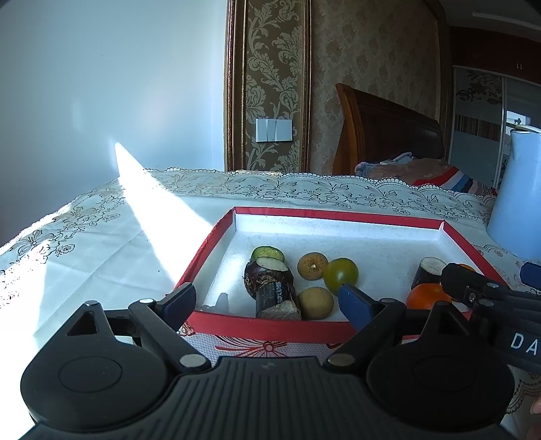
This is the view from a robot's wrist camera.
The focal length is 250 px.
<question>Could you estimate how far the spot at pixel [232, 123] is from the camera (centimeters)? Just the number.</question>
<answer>81.1</answer>
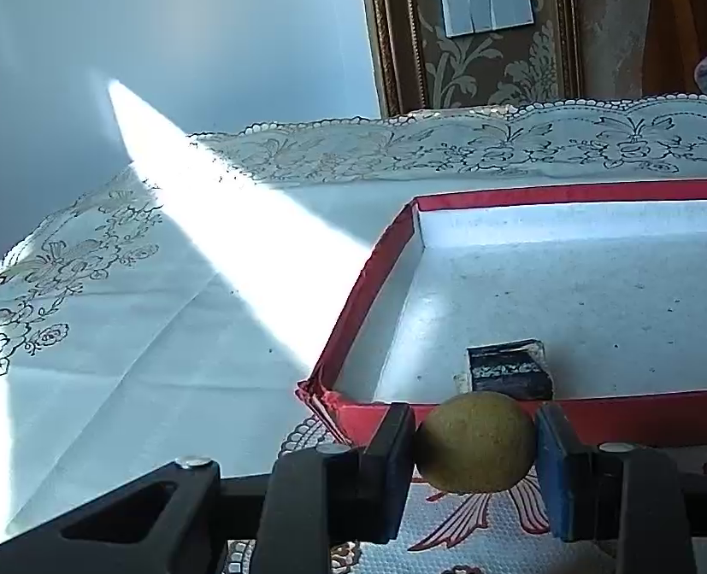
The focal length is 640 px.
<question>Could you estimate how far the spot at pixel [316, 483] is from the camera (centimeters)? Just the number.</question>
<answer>9.5</answer>
